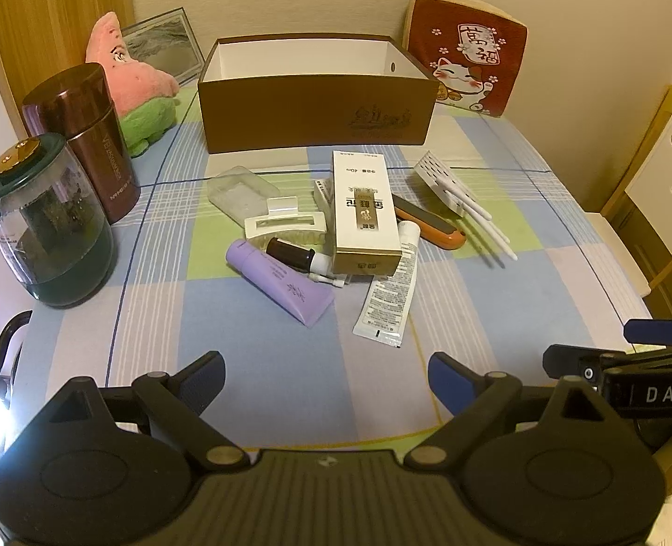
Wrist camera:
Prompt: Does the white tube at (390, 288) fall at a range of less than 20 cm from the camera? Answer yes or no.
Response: no

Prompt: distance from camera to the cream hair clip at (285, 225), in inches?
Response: 14.0 in

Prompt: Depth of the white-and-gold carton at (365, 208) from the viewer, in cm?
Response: 32.3 cm

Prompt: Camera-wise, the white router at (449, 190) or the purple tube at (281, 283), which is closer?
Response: the purple tube

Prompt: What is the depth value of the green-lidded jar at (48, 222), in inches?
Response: 8.6 in

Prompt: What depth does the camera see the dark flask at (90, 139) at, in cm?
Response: 28.3 cm

